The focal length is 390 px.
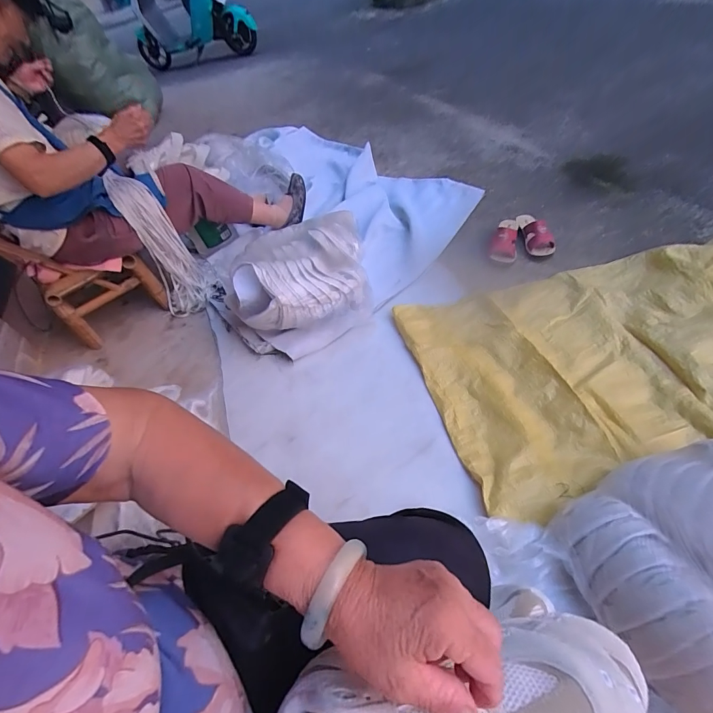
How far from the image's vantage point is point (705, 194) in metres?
1.431

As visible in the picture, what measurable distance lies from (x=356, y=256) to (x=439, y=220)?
47.4cm

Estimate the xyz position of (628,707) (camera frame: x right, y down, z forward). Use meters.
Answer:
(0.179, 0.230, 0.254)

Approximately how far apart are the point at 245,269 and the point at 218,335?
0.287 meters

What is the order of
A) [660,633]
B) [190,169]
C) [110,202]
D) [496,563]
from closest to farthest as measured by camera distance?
[660,633] < [496,563] < [110,202] < [190,169]

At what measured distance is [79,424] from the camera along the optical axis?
0.235 metres

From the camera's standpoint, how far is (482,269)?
4.070ft

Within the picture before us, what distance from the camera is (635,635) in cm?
54.2

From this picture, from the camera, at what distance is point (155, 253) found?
1.215m

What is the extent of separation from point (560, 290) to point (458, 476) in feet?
2.225

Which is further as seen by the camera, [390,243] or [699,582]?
[390,243]

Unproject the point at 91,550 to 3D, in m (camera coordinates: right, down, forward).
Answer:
(-0.143, 0.104, 0.208)

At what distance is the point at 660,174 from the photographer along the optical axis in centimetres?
155.6

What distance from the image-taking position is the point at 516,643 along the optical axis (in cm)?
28.8

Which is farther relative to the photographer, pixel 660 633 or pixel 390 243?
pixel 390 243

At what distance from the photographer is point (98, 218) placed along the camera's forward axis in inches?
42.00

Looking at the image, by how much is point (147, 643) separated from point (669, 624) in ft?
2.085

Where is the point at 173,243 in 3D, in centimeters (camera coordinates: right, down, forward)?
(-58.3, -35.8, 122.9)

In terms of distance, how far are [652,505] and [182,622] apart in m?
0.697

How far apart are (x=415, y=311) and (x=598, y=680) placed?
0.921m

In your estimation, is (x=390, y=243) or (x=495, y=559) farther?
(x=390, y=243)

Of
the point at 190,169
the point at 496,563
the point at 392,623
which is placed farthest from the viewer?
the point at 190,169

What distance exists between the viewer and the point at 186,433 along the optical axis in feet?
0.949
